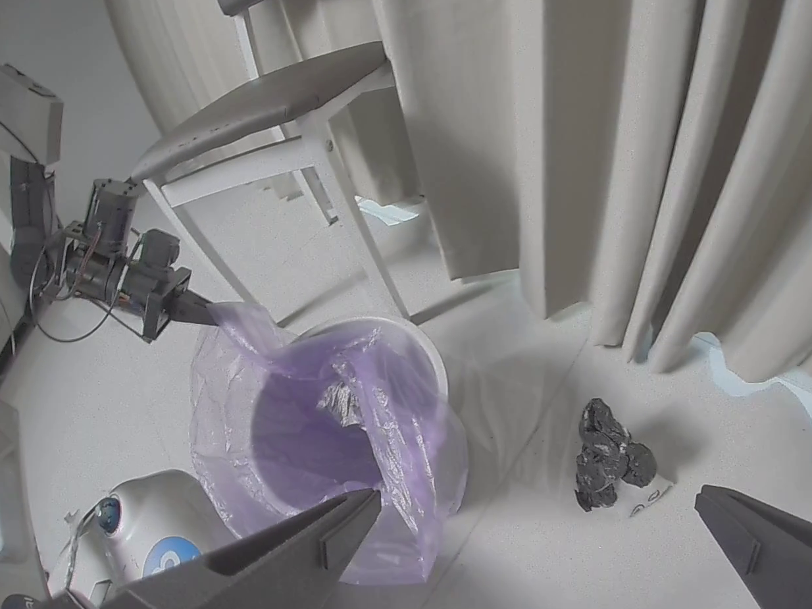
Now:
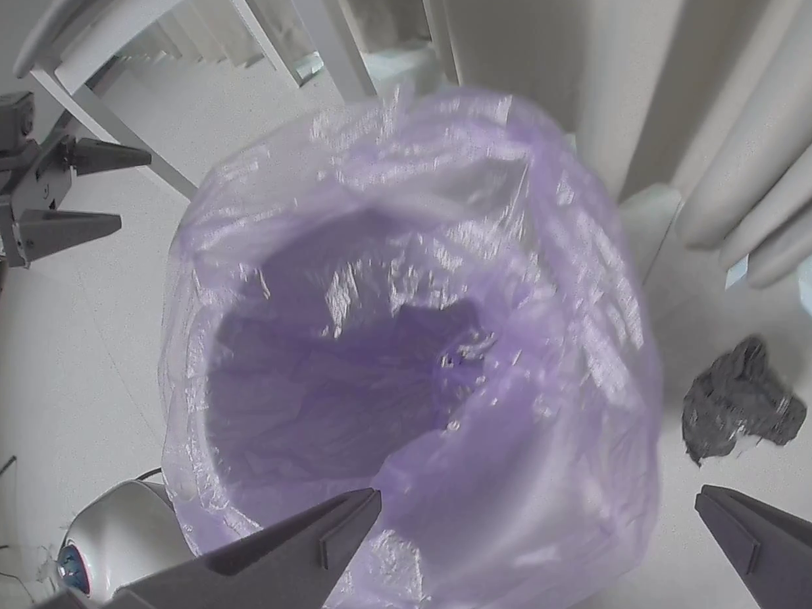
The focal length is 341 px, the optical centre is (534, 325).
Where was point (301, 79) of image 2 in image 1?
[330, 219]
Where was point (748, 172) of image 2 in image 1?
[610, 289]
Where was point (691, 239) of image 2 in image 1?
[596, 341]
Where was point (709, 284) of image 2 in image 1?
[616, 373]
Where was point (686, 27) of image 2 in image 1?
[549, 203]
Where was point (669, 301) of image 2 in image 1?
[583, 390]
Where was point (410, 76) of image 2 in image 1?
[411, 223]
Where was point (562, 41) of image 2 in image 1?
[498, 209]
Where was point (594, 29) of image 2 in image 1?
[516, 200]
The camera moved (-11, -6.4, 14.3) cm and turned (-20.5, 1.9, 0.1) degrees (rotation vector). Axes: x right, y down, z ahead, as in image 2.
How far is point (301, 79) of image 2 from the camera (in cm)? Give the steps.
Match in image 1: (330, 219)
Lens distortion: too large to triangulate
Estimated depth ≈ 54.6 cm
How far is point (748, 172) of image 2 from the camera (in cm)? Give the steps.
Match in image 1: (610, 289)
Lens distortion: too large to triangulate
Estimated depth ≈ 26.8 cm
